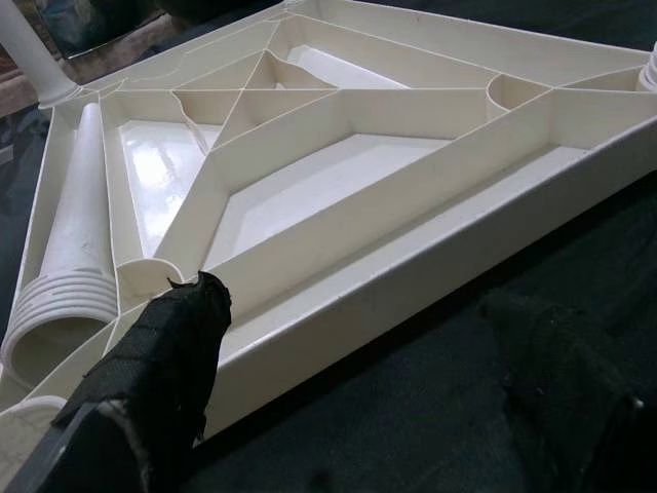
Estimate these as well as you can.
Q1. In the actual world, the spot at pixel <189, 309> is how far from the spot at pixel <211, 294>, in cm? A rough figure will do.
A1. 1 centimeter

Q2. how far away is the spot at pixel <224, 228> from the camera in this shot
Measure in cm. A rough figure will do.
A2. 23 centimeters

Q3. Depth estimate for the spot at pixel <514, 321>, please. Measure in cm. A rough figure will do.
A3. 9 centimeters

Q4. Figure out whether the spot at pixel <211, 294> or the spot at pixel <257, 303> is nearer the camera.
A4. The spot at pixel <211, 294>

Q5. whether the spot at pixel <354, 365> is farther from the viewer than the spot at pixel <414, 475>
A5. Yes

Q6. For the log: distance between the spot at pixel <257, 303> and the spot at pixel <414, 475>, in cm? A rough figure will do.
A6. 9 centimeters

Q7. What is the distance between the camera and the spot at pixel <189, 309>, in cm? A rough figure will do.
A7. 8 centimeters

